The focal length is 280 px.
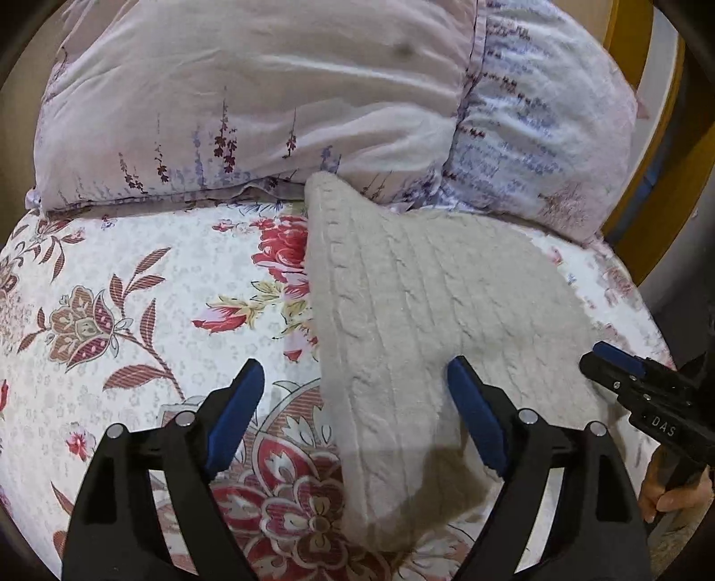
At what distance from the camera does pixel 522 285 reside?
0.578 feet

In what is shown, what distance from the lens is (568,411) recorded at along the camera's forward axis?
4.41 inches

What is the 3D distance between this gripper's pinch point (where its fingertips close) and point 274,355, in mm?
53

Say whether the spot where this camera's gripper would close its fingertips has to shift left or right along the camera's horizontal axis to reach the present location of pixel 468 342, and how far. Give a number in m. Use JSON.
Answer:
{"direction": "right", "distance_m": 0.055}

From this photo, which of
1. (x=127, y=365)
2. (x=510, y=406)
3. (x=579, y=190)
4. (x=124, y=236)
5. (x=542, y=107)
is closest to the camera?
(x=510, y=406)

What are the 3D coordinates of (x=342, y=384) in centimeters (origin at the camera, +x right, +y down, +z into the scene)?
(-0.5, 3.5, 10.0)

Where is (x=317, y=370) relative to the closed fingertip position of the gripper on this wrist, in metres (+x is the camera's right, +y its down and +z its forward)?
(-0.022, 0.011, 0.022)

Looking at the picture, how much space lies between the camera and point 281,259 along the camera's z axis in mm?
204

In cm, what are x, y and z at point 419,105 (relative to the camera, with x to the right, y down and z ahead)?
(6.4, -18.8, 22.5)

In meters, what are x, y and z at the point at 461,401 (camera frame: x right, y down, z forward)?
(0.040, 0.042, 0.094)

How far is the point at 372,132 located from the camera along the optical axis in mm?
215

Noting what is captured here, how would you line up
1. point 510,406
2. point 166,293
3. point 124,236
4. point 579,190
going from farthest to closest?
point 579,190 > point 124,236 > point 166,293 > point 510,406

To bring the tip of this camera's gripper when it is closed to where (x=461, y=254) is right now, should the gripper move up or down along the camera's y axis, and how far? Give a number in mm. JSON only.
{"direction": "up", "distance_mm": 61}

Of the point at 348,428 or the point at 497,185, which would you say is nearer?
the point at 348,428

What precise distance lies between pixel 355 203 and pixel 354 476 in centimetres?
16.7

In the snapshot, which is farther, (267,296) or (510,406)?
(267,296)

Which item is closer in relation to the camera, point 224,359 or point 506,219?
point 224,359

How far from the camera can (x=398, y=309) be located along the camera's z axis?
0.420 ft

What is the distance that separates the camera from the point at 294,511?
0.322 ft

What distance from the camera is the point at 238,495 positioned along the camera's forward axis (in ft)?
0.318

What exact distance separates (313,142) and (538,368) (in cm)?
23.6

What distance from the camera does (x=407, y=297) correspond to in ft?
0.441

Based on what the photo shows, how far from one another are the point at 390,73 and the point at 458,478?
0.291 m

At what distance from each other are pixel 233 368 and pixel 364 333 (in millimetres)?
83

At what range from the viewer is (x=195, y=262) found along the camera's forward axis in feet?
0.608

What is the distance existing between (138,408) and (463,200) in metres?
0.388

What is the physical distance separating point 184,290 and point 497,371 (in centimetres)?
20.1
